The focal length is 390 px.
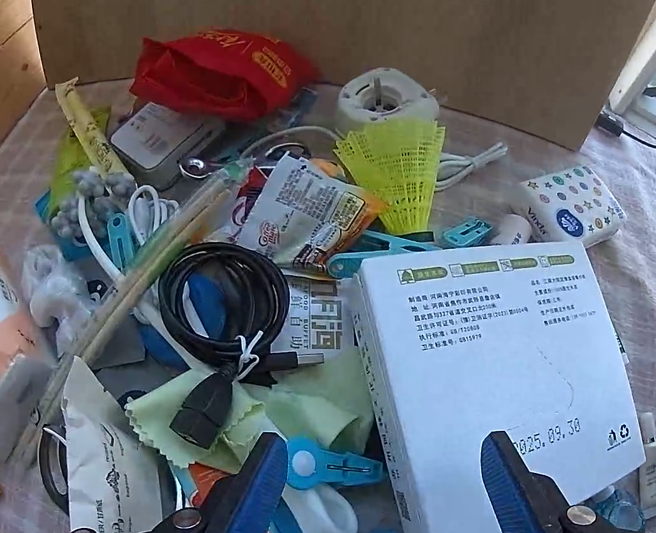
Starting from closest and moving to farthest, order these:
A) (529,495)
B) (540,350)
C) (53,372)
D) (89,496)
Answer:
1. (529,495)
2. (89,496)
3. (540,350)
4. (53,372)

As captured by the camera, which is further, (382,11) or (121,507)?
(382,11)

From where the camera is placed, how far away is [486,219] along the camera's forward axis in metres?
0.225

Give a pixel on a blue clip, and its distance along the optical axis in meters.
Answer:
(328, 467), 0.138 meters

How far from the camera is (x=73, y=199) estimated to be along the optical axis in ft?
0.616

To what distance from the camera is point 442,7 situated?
0.197 meters

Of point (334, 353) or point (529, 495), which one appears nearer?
point (529, 495)

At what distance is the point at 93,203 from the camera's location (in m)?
0.197

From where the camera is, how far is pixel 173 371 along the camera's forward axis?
183mm

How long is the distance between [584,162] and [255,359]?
27.4 cm

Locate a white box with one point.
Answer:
[494,375]

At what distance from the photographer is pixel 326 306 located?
18.4 centimetres

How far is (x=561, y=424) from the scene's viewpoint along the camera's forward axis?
0.114 meters

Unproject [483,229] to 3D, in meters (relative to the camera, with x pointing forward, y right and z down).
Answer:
(0.210, 0.086, -0.023)

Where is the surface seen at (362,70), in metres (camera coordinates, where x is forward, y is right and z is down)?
(0.259, 0.020, -0.142)

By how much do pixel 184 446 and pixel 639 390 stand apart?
24.1cm

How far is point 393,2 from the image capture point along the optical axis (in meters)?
0.200

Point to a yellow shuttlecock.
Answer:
(399, 172)

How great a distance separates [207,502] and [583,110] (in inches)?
12.64

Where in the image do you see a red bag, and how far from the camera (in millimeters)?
(219, 69), 198 millimeters

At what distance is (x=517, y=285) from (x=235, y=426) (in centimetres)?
12.0

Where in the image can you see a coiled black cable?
(226, 304)
